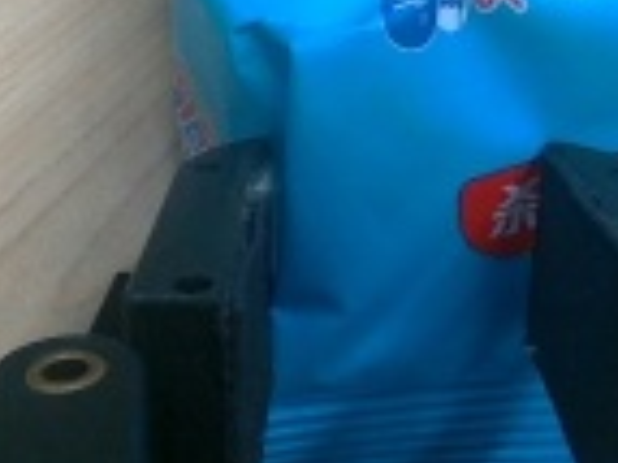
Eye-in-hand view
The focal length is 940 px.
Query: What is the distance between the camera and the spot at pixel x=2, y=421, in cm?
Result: 6.6 centimeters.
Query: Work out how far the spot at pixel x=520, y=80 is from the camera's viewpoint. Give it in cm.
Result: 9.5 centimeters.
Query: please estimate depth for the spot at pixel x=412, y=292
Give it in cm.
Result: 10.2 centimeters.
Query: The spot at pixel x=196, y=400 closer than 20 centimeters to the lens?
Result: Yep.
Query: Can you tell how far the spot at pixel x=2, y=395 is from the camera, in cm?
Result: 6.8 centimeters.
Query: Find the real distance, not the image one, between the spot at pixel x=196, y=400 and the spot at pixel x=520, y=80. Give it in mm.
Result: 46 millimeters.
